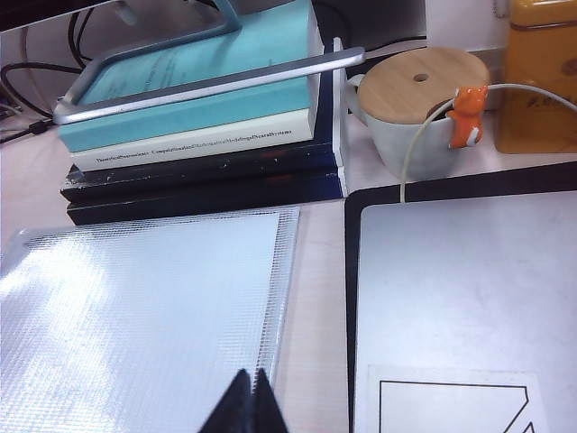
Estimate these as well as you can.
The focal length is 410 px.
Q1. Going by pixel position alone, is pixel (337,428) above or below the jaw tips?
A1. Below.

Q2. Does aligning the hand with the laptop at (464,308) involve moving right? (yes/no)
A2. Yes.

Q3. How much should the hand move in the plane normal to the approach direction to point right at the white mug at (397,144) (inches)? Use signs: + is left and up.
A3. (-3.5, -1.8)

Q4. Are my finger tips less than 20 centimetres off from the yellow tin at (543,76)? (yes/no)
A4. No.

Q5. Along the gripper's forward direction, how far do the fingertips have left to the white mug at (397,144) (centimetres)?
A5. 25.9

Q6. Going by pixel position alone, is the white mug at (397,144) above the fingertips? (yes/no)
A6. Yes.

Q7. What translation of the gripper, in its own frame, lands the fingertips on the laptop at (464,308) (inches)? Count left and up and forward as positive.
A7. (-4.4, -4.0, 5.0)

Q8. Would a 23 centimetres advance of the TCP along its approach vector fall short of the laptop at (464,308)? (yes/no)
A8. No.

